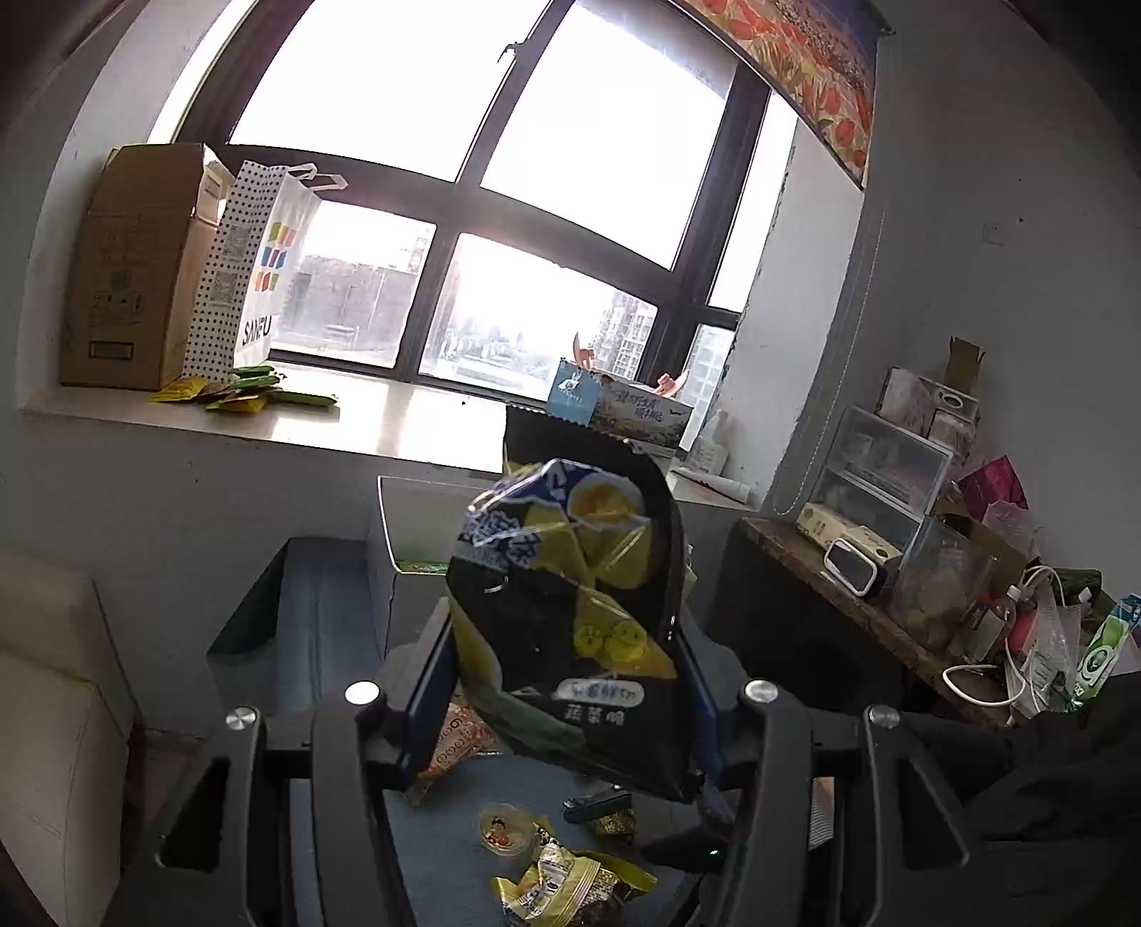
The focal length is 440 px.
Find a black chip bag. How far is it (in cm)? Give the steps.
Position in the image: (564, 565)
Opposite edges: (455, 636), (672, 627)
Span in the image = √((672 - 455)² + (636 - 627)²) = 217 px
Real span ≈ 4.8 cm
Depth = focal length · real span / span in the image = 440 · 4.8 / 217 = 9.7 cm
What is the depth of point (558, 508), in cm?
9.8
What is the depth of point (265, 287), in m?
0.657
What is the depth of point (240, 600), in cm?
51.6
